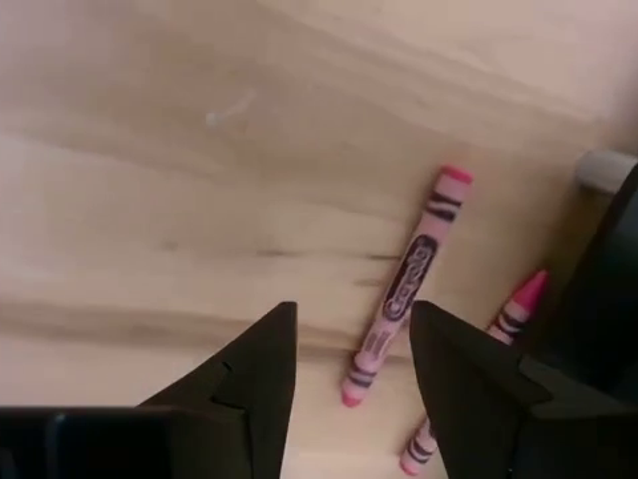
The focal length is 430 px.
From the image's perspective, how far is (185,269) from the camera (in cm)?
11.8

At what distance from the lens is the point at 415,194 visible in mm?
122

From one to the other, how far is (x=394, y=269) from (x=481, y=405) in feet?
0.206

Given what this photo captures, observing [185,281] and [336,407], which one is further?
[336,407]

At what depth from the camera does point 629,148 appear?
0.427 feet

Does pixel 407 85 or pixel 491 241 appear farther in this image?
pixel 491 241

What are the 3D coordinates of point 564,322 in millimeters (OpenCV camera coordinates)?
(76, 26, 133)

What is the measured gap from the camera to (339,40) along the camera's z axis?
0.336 feet

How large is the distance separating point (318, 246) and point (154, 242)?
0.044 meters

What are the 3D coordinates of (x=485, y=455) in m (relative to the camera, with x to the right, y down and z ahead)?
(0.027, 0.035, 0.070)

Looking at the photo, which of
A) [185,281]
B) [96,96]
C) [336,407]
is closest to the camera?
[96,96]

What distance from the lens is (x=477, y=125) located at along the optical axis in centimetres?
11.8

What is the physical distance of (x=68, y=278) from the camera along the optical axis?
0.369 ft

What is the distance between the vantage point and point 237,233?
4.57 inches

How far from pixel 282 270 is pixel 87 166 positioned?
0.184 ft

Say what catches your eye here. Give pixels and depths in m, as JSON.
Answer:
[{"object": "pink crayon", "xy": [407, 282], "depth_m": 0.130}]

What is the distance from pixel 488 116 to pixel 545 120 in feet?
0.059

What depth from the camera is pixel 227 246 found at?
117 mm
